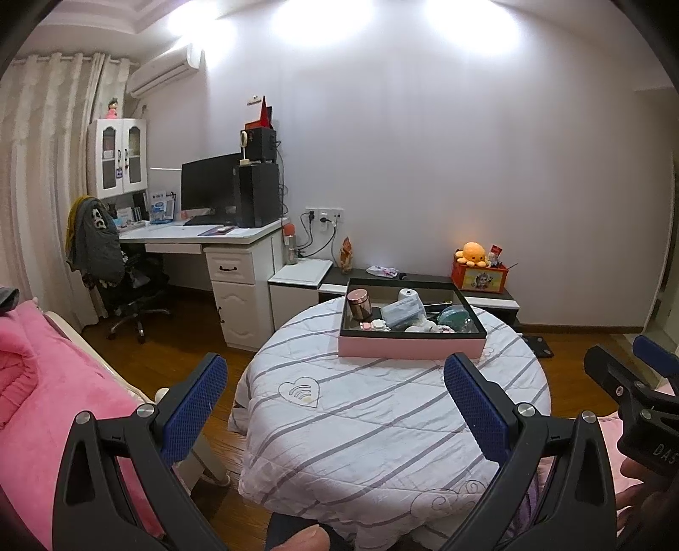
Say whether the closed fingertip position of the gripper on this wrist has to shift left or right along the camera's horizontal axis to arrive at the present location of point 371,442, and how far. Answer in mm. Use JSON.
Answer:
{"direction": "right", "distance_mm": 50}

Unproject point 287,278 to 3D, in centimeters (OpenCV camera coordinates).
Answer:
(-27.0, -0.2, 151.7)

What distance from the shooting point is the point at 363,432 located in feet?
1.027

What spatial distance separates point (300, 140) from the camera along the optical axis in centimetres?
151.4

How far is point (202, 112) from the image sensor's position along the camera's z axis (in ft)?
5.094

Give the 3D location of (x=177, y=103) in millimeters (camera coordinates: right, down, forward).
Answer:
(-1327, -1496, 1548)

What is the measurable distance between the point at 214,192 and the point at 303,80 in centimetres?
97.8

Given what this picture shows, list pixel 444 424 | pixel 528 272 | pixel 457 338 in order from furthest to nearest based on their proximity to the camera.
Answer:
pixel 528 272 → pixel 457 338 → pixel 444 424

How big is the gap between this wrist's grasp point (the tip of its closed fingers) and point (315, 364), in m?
0.339

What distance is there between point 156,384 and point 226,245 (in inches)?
36.32

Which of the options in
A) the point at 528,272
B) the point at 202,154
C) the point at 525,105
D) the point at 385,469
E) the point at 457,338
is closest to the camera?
the point at 385,469

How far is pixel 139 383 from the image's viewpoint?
1149 millimetres

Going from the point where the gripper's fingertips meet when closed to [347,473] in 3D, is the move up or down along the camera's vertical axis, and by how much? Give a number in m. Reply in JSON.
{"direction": "down", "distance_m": 0.202}

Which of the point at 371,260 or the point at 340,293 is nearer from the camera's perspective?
the point at 340,293

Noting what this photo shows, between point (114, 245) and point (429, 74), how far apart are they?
223.2 cm

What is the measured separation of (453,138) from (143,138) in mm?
2570

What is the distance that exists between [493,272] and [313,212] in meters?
1.204

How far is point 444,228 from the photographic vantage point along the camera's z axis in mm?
1539

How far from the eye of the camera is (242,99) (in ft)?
4.805

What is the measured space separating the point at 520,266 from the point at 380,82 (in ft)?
5.058

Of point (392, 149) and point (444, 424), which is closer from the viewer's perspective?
point (444, 424)

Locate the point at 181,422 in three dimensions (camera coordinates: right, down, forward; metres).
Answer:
(-0.051, 0.048, 0.067)

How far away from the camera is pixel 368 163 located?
1490 mm

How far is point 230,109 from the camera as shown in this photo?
1509mm

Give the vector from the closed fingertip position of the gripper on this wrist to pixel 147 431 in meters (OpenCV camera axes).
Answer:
(-0.055, 0.011, -0.078)

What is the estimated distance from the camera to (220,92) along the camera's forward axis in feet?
4.809

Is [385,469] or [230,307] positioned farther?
[230,307]
